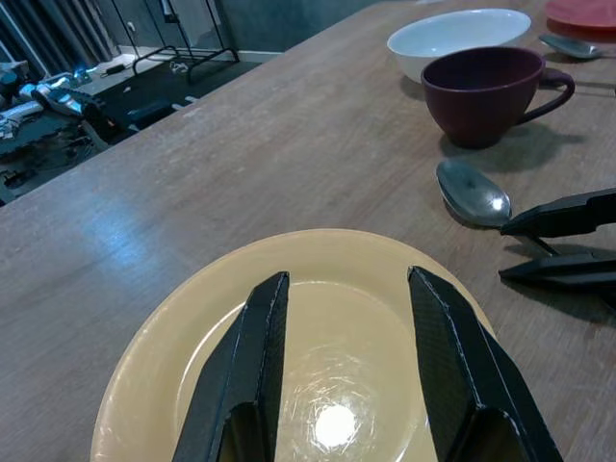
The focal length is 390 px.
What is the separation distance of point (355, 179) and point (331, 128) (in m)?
0.11

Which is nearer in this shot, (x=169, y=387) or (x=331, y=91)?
(x=169, y=387)

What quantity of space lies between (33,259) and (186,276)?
0.18m

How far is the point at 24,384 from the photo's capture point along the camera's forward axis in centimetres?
25.5

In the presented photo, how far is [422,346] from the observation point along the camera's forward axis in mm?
93

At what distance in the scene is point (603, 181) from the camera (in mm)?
272

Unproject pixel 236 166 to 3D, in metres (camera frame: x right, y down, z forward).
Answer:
(-0.084, -0.068, 0.416)

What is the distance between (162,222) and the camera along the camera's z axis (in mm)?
366

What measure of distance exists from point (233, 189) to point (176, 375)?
20.1 centimetres

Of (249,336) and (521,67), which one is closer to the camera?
(249,336)

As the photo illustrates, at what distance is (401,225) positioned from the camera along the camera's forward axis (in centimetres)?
28.6

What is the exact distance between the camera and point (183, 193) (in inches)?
15.65

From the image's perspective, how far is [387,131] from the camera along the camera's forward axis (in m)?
0.40

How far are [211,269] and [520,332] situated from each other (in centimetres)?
19.1

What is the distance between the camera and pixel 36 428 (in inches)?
8.97

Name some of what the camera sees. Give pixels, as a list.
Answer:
- maroon cup [486, 90]

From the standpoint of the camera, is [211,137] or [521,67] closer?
[521,67]

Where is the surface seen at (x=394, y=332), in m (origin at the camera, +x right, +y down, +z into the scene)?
(0.043, 0.056, 0.214)
